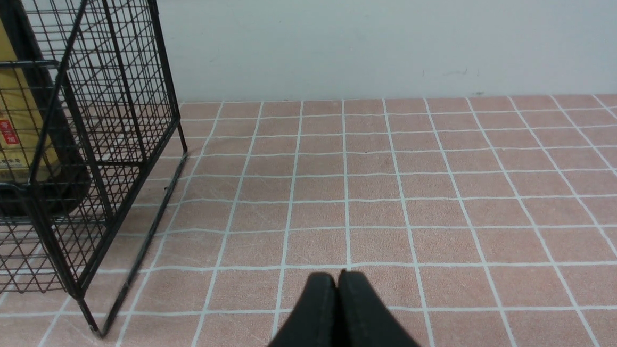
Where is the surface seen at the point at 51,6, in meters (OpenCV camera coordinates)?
(-0.282, -0.184, 0.543)

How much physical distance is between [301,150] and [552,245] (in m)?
0.251

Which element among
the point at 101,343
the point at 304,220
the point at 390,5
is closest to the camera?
the point at 101,343

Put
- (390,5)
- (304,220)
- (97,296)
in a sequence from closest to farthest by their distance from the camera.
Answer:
(97,296) < (304,220) < (390,5)

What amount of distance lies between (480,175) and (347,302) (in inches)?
15.15

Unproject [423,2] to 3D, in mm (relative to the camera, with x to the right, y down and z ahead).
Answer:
(124, -184, 524)

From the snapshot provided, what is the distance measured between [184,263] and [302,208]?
0.360 feet

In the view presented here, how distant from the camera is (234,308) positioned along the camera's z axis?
0.335 meters

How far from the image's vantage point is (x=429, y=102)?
1.891 feet

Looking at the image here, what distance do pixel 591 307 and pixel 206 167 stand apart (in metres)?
0.348

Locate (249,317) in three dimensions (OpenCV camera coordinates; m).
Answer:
(-0.040, 0.098, 0.328)

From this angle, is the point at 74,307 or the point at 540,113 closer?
the point at 74,307

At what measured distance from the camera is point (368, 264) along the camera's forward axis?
1.192 feet

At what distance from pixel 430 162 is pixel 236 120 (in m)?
0.229

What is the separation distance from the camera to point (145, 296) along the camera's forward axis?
35.0 cm

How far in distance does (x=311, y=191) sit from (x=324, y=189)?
12 mm

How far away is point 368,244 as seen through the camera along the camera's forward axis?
381 millimetres

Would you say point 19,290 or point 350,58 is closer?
point 19,290

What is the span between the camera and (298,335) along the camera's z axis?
84 mm

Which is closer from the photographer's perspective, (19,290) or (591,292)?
(591,292)

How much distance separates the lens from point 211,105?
0.599 m

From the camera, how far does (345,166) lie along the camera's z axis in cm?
47.5

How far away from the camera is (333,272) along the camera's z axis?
358 mm
